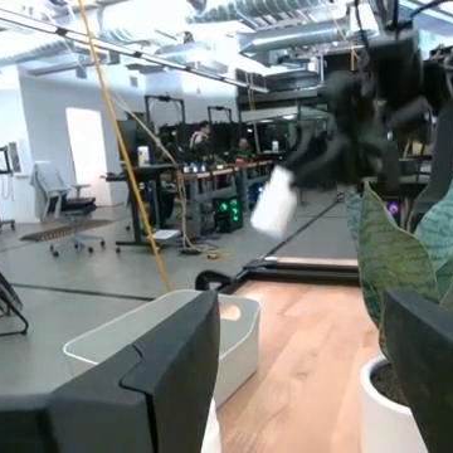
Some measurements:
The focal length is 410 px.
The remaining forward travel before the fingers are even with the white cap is 34.6 cm.
